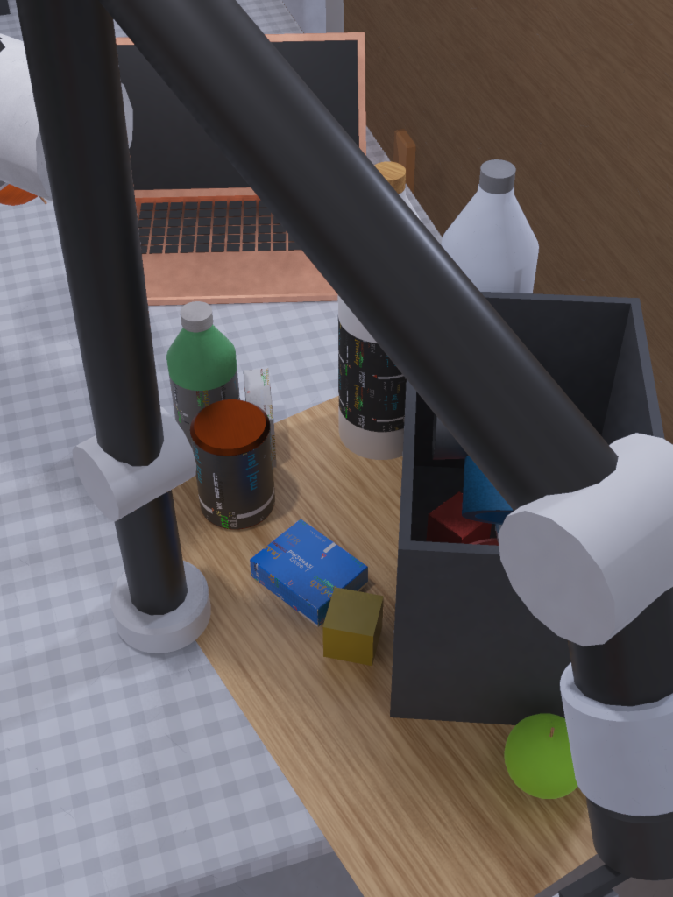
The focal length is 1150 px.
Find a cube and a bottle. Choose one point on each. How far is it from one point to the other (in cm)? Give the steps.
Cube: pixel (352, 626), depth ~ 97.4 cm
Bottle: pixel (200, 365), depth ~ 108.1 cm
Difference across the image ~ 27.0 cm
Depth difference = 108.1 - 97.4 = 10.7 cm
Distance = sqrt(difference across the image**2 + depth difference**2) = sqrt(27.0**2 + 10.7**2) = 29.0 cm
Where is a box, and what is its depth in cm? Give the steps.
Position in the image: (307, 570)
Edges: (285, 602), (331, 541)
Size in the image = sqrt((331 - 285)**2 + (602 - 541)**2) = 76 px
Real size ~ 7.1 cm
Depth = focal length * real size / size in the image = 1150 * 7.1 / 76 = 107.4 cm
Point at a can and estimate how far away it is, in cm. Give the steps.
Position in the image: (233, 463)
Edges: (228, 399), (237, 529)
Size in the image = sqrt((237 - 228)**2 + (529 - 399)**2) = 130 px
Real size ~ 12.6 cm
Depth = focal length * real size / size in the image = 1150 * 12.6 / 130 = 111.5 cm
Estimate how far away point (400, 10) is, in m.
2.096
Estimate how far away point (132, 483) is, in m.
0.861
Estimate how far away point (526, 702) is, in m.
0.931
